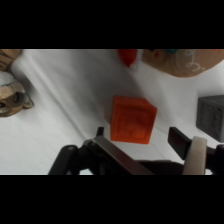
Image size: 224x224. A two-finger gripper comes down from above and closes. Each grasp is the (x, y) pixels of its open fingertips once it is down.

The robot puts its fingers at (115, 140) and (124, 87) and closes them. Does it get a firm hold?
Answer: Yes

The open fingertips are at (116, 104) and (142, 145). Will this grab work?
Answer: No

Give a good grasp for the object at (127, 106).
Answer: [[108, 133], [155, 101]]

